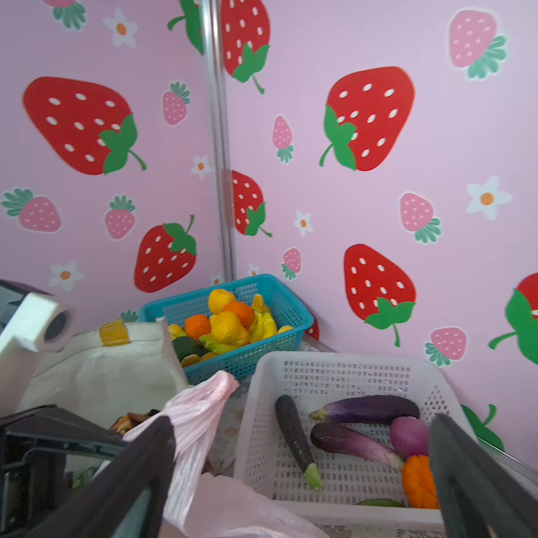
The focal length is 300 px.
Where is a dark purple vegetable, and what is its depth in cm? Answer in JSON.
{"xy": [370, 410], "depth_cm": 56.2}
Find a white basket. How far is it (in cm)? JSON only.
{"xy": [322, 378], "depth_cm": 60.2}
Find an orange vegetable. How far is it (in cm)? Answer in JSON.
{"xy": [418, 480], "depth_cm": 44.2}
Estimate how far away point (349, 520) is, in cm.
36.7
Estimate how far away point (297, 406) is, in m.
0.604
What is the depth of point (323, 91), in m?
0.604
